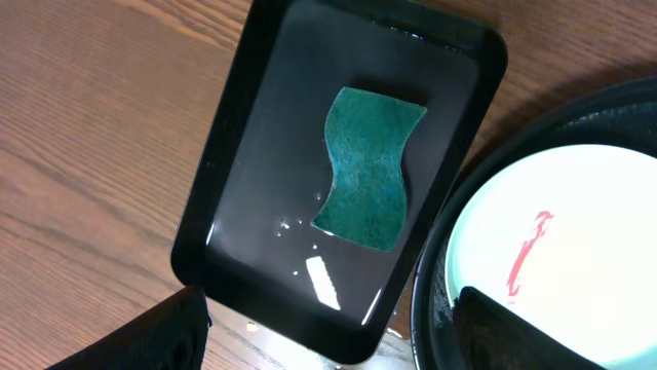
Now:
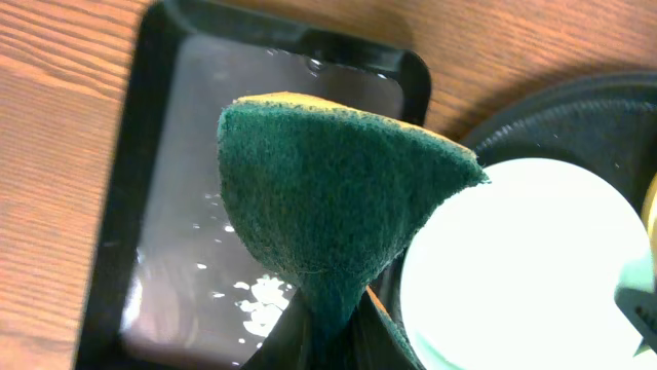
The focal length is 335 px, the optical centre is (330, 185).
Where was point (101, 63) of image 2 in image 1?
[223, 18]
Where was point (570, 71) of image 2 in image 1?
out of view
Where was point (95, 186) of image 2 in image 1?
[204, 119]
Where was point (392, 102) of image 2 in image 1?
[468, 79]
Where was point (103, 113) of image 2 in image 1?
[218, 60]
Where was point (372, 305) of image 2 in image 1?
on the gripper
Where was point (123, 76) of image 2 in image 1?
[238, 31]
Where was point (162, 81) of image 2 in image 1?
[268, 38]
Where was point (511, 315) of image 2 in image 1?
[551, 300]
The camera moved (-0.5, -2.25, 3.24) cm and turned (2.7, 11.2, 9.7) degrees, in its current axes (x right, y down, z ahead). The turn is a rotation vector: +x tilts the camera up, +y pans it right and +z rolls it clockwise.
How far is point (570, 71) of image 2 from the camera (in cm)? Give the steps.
Match in image 1: out of view, so can't triangulate
Depth ≈ 25.2 cm
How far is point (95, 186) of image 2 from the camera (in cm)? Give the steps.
Match in image 1: (204, 119)
Lens distortion: small
Without the rotation = (204, 119) rotated by (-2.7, -11.2, -9.7) degrees = (114, 159)
Disparity in y = 159 - 186 = -27 px
Pixels from centre = 159 - 185 = -26 px
Depth = (focal length × move down - pixels from centre × move ahead) / disparity = (335 × (-2.25) - (-26) × 3.24) / (-27) = (-753.75 - (-84.24)) / (-27) = -669.51 / (-27) = 24.8 cm
